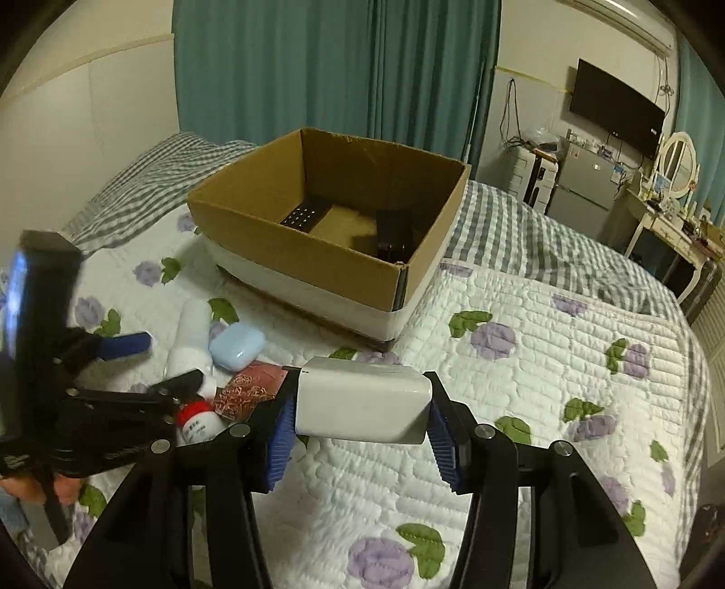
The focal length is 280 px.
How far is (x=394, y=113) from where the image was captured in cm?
182.7

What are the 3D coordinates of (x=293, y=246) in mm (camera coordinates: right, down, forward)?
(-46, -39, 181)

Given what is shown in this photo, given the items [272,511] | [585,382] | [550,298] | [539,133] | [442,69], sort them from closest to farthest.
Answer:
1. [272,511]
2. [585,382]
3. [550,298]
4. [539,133]
5. [442,69]

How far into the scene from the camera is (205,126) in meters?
0.882

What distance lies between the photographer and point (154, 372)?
20.9cm

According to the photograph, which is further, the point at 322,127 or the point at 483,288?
the point at 322,127

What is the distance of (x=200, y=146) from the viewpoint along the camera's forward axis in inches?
27.35

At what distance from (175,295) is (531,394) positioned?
0.380m

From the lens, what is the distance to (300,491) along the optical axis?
16.5 centimetres

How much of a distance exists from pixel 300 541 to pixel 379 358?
0.535 feet

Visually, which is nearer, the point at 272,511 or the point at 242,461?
the point at 242,461

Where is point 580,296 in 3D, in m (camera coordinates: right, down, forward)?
(0.255, -0.010, 0.253)

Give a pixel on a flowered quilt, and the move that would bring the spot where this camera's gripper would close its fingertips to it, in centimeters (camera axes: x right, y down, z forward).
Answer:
(521, 317), offset (16.3, -2.2, 12.6)

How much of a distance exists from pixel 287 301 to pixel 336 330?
0.168ft

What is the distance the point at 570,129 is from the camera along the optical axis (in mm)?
1188

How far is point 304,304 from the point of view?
0.233 m

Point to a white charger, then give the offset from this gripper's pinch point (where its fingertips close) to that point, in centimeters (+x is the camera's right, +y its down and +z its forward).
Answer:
(363, 399), offset (-0.1, -0.3, -3.5)

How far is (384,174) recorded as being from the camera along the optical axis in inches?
12.24

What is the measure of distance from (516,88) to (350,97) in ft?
3.883
